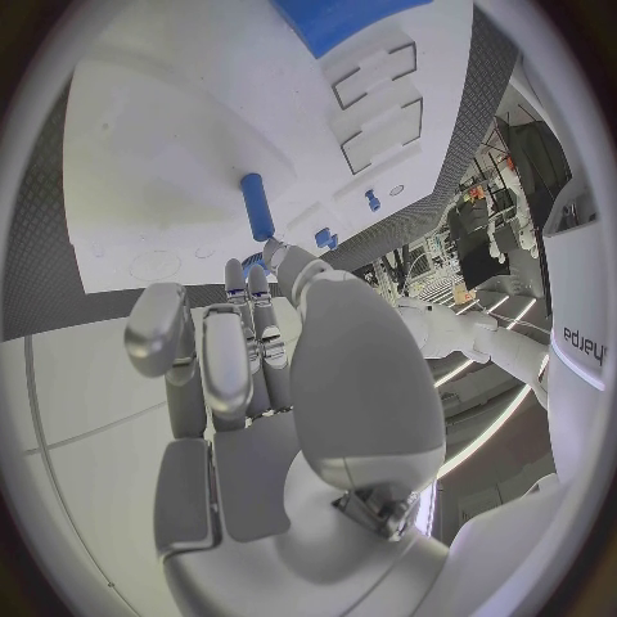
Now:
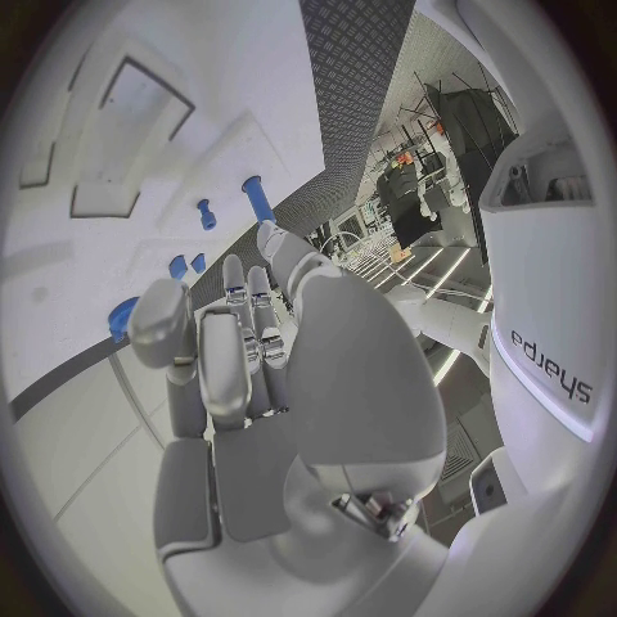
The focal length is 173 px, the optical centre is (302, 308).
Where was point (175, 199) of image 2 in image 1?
[357, 180]
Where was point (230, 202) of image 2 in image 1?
[377, 199]
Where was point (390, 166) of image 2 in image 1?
[462, 199]
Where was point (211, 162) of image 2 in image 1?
[387, 165]
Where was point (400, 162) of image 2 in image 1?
[472, 196]
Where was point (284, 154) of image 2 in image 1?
[417, 176]
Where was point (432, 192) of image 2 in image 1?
[502, 231]
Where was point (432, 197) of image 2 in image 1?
[502, 237]
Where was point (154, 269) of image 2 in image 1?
[303, 231]
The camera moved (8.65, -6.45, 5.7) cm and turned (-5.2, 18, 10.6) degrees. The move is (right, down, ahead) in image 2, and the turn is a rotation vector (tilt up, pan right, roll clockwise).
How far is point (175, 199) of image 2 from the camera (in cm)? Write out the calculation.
In image 1: (357, 180)
Lens distortion: too large to triangulate
Depth by eye ≈ 10.5 cm
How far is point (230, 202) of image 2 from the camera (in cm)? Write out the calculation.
In image 1: (377, 199)
Lens distortion: too large to triangulate
Depth by eye ≈ 16.0 cm
